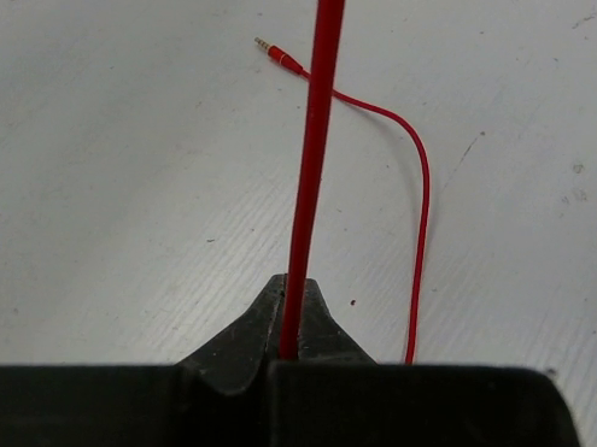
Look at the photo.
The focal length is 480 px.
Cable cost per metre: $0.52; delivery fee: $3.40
**Less than 100 mm from the camera: is that where the point at (334,316) is? Answer in JSON.**
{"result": false}

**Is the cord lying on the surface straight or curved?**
It's curved.

**Determine the distance from the jack plug at (275,54) to the point at (193,118). Measure in mm. Answer in JSON.**
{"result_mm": 62}

**How far from the camera would you say the jack plug at (275,54) is in mm? Answer in JSON.**
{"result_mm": 281}

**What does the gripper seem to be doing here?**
It seems to be handling a thin cable above a pale surface.

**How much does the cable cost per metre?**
$0.52 per metre

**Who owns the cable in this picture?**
Can't tell from the photo.

**Are the camera and the point at (193,118) more than 400 mm apart? Answer in JSON.**
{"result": false}

